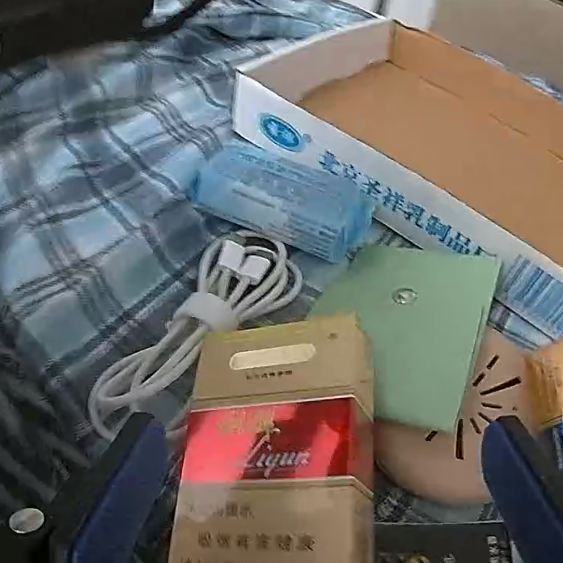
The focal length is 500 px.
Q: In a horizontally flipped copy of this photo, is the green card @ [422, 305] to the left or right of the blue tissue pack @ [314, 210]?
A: left
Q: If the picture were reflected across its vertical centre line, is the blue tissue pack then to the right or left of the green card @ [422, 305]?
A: right
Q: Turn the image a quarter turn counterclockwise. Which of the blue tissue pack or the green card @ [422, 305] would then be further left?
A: the blue tissue pack
